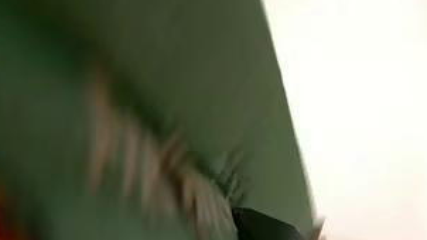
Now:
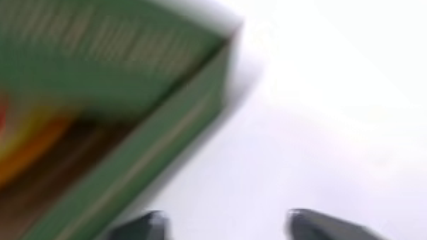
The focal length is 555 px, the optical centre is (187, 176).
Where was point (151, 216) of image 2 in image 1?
on the gripper
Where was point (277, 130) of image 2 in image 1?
out of view
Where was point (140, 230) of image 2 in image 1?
on the gripper
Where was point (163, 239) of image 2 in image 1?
on the gripper
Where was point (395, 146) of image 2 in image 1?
out of view
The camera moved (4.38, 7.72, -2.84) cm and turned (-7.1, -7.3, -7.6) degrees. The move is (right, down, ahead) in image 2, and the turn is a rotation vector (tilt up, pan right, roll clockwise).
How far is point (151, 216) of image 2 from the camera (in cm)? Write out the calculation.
In image 1: it moves with the camera, so can't triangulate
Estimated depth: about 9.4 cm
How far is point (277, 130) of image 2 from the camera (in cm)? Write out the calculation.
In image 1: out of view, so can't triangulate
Estimated depth: about 24.9 cm
